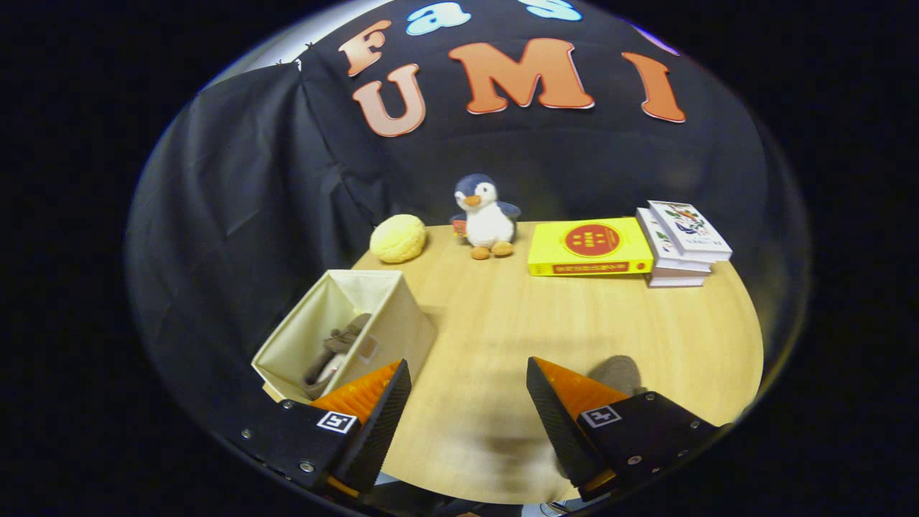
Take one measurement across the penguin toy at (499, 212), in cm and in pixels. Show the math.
Real size ~ 13.4 cm
Endpoints: (465, 221), (518, 208)
Size in the image = sqrt((518 - 465)**2 + (221 - 208)**2) = 55 px
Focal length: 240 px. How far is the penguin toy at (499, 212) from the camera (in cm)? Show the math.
Depth = focal length * real size / size in the image = 240 * 13.4 / 55 = 58.5 cm
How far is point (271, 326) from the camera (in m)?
0.671
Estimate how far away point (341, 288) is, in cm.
41.1
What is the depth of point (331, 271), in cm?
39.5
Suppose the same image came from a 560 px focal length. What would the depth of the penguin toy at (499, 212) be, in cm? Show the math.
Depth = focal length * real size / size in the image = 560 * 13.4 / 55 = 136.4 cm
